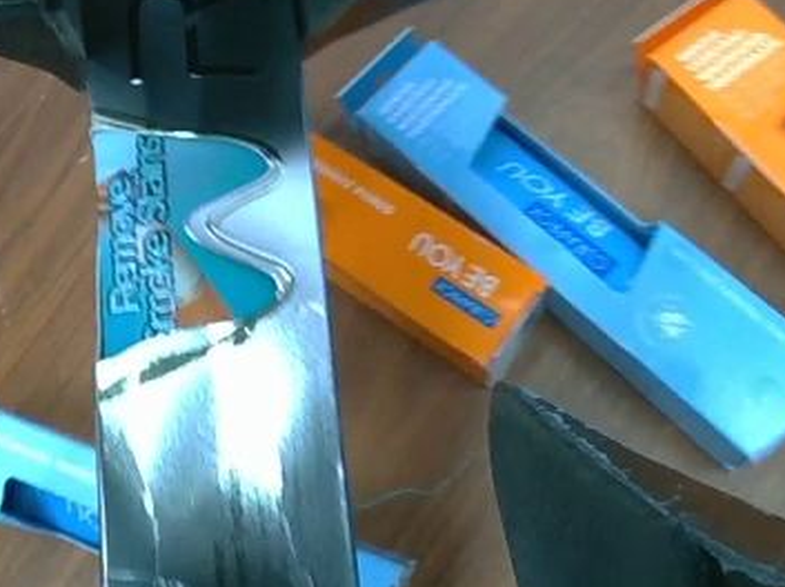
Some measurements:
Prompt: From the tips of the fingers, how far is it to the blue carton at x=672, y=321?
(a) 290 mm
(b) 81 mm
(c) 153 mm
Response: c

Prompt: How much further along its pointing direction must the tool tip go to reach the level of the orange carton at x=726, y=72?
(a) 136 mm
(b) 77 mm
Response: a

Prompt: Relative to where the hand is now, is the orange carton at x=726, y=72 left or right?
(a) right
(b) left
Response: a

